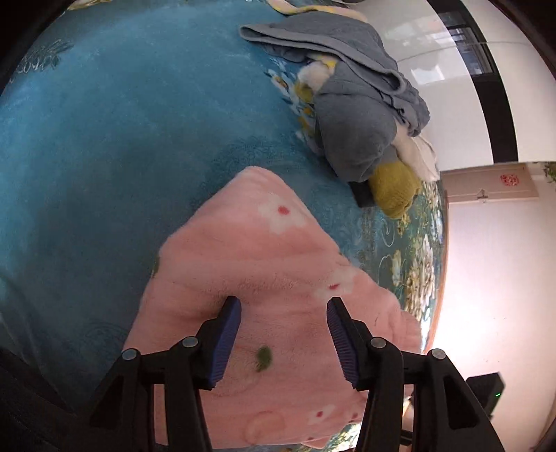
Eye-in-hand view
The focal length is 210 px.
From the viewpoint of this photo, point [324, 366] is 14 cm away.
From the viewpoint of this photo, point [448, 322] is 161 cm away.
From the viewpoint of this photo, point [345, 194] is 33 cm away.
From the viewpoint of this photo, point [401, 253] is 49 cm away.
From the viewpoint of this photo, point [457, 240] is 206 cm away.
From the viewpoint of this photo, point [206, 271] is 12 cm away.
